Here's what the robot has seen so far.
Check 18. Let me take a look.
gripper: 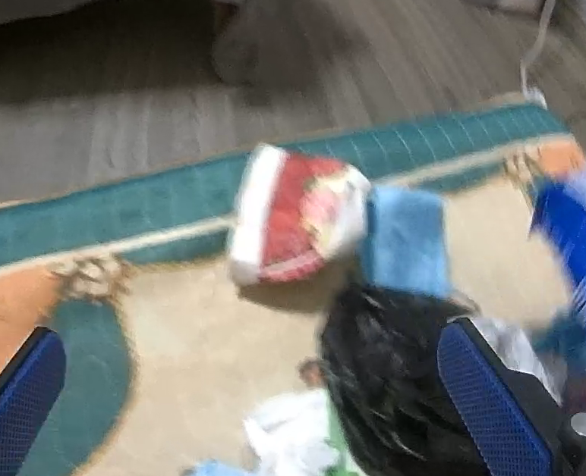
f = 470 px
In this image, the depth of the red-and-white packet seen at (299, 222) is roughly 27.6cm.
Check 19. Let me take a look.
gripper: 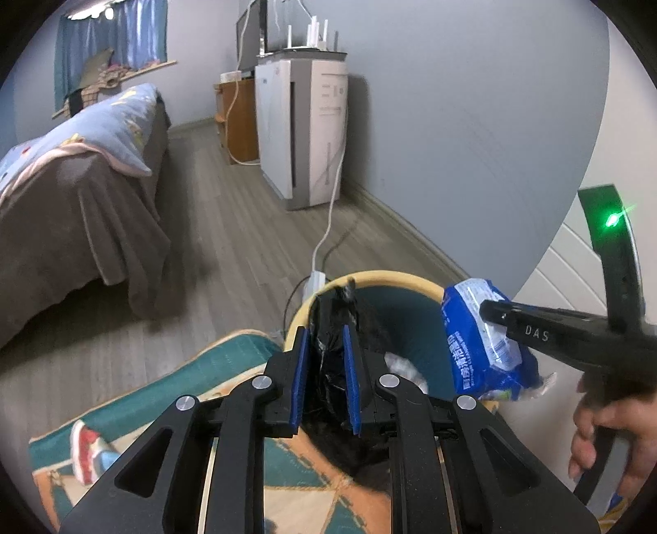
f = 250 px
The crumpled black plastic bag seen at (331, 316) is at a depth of 12.9cm.
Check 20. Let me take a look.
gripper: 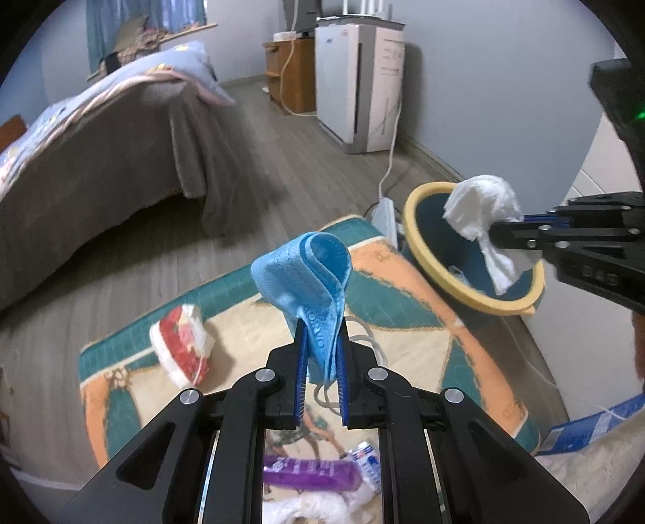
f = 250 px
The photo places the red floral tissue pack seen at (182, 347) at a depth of 22.9cm.
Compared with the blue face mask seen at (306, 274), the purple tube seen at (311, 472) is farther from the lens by 5.8cm.
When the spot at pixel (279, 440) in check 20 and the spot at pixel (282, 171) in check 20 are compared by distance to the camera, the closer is the spot at pixel (279, 440) in check 20.
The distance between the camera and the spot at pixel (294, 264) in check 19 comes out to 74.1cm.
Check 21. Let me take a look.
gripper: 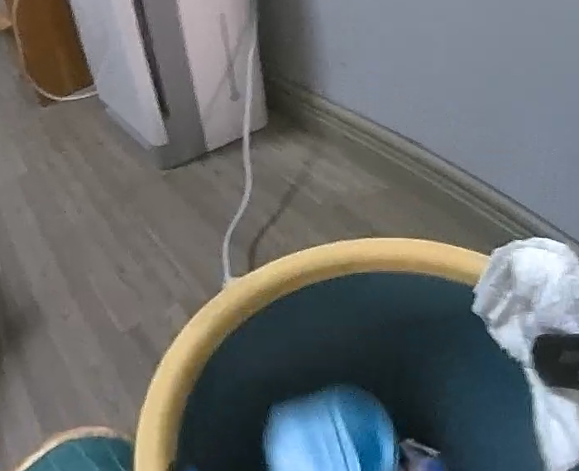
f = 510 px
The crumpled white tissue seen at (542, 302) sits 15.6cm from the camera.
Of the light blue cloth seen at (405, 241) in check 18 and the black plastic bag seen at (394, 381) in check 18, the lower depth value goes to the black plastic bag.
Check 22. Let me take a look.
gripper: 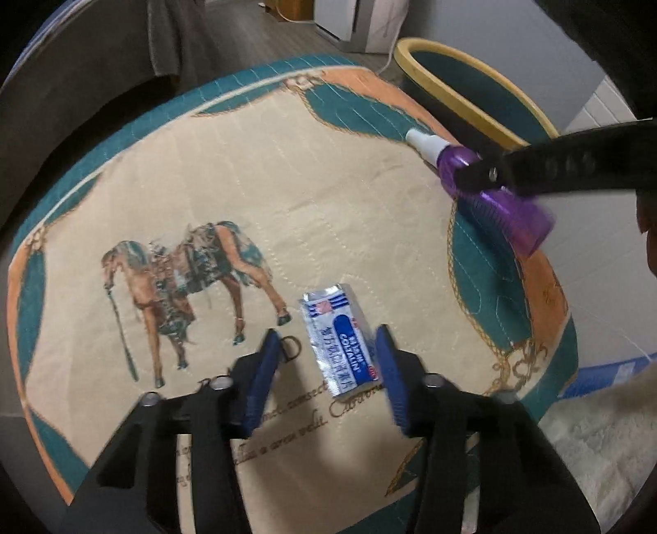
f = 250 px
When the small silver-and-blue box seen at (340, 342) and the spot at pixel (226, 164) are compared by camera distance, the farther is the spot at pixel (226, 164).
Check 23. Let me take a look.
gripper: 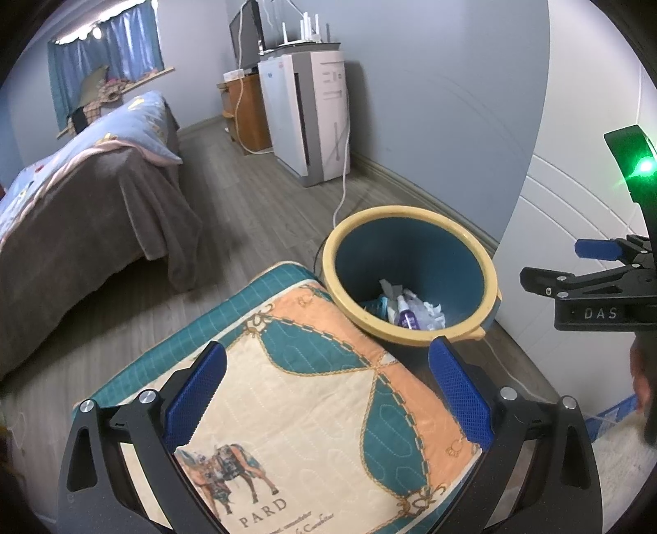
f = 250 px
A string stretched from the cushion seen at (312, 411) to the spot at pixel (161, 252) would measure 59.2cm.
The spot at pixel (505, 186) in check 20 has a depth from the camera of 12.8cm.
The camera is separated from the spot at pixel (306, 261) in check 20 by 10.2cm.
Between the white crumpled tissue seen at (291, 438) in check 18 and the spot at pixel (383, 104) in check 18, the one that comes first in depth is the white crumpled tissue seen at (291, 438) in check 18.
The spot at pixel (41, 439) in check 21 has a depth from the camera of 51.9cm.
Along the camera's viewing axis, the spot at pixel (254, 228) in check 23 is 86.7cm out.
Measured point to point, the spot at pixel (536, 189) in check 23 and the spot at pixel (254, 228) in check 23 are 83.9cm apart.
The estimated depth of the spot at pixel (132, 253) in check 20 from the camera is 64.8cm.
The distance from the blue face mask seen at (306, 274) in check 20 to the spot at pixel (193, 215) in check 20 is 79.6cm.
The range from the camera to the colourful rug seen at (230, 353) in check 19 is 27.8cm.
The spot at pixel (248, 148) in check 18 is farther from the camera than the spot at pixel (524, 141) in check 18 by 29.3cm.
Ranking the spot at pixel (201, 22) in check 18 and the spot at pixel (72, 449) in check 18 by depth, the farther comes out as the spot at pixel (201, 22) in check 18.
